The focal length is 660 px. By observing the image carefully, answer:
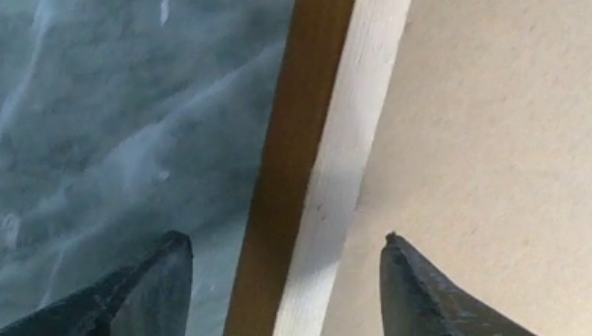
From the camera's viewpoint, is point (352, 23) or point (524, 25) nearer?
point (352, 23)

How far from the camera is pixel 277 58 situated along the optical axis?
0.481ft

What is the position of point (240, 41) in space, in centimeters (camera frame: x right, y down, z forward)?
(-1.2, -2.7, 14.0)

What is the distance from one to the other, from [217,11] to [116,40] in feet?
0.071

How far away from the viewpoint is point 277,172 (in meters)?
0.152

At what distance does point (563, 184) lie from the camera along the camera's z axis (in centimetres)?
21.6

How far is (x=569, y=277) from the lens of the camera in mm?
246

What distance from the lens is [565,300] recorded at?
0.826 ft

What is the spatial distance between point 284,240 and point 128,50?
0.180 feet

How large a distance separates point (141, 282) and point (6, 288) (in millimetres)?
43

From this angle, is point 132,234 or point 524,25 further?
point 524,25

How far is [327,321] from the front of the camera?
178mm

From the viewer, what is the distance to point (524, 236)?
216mm

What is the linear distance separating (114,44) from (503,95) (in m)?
0.107

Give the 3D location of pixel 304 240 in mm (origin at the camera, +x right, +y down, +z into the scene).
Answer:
(2, 17, 150)

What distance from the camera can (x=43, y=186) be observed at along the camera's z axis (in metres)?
0.130

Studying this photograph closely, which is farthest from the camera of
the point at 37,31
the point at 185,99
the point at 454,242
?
the point at 454,242

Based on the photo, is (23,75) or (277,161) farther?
(277,161)

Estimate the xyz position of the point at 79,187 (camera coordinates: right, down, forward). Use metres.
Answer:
(-0.044, 0.004, 0.134)

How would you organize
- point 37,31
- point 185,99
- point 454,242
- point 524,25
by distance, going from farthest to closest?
point 454,242
point 524,25
point 185,99
point 37,31

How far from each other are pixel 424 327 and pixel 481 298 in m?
0.135

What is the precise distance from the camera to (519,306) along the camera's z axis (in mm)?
234

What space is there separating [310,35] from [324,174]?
0.030 metres
